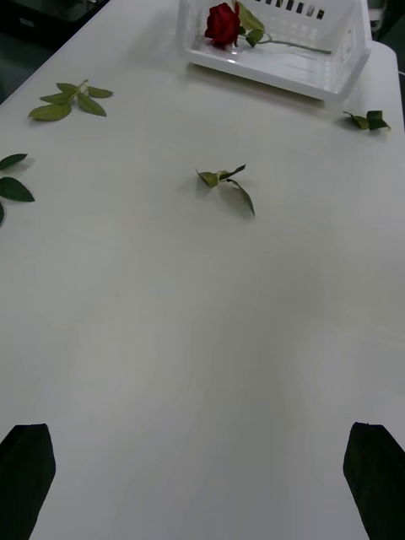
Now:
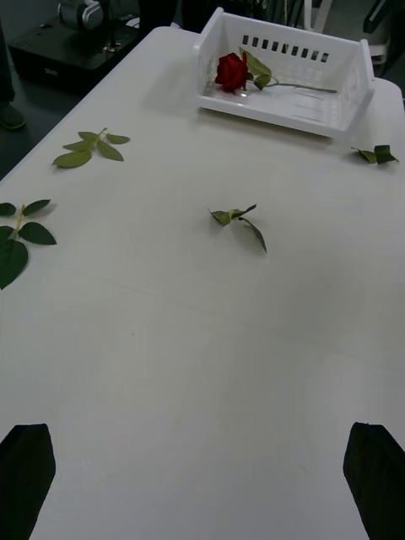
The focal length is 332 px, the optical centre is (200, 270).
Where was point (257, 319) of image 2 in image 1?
[243, 282]
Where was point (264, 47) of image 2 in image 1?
[258, 0]
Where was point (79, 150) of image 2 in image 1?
[58, 103]
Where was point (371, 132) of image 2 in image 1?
[364, 97]
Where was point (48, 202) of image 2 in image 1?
[25, 156]
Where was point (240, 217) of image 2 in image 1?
[229, 178]
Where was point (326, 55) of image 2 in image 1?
[321, 12]
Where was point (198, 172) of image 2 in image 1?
[185, 131]
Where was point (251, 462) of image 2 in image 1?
[234, 421]
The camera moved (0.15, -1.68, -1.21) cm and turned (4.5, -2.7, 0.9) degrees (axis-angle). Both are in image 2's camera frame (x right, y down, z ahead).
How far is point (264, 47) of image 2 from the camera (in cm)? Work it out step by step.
Match in image 1: (258, 0)
Lens distortion: too large to triangulate
Depth by eye ~ 81.4 cm
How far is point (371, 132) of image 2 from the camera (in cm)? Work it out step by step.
Match in image 1: (364, 97)
Lens distortion: small
Corrected for the turn = (364, 97) rotated by (-4.5, 2.7, -0.9) degrees = (375, 123)
Parallax in y = 123 - 132 = -9 px, too small to triangulate
Depth by eye ~ 76.2 cm
